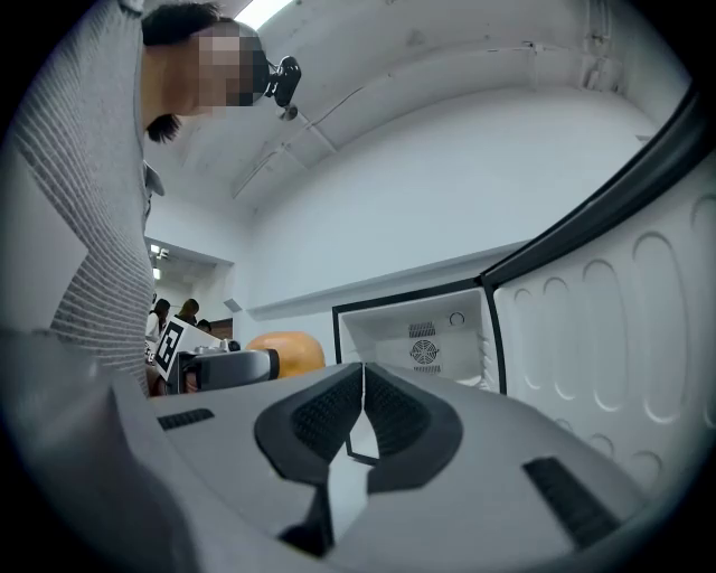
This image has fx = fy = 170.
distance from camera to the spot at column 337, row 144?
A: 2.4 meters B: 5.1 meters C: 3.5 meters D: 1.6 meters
D
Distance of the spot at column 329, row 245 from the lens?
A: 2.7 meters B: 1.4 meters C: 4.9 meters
B
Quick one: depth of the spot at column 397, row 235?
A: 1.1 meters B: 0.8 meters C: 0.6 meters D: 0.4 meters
A
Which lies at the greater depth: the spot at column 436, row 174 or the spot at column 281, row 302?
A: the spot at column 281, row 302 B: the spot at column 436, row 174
A
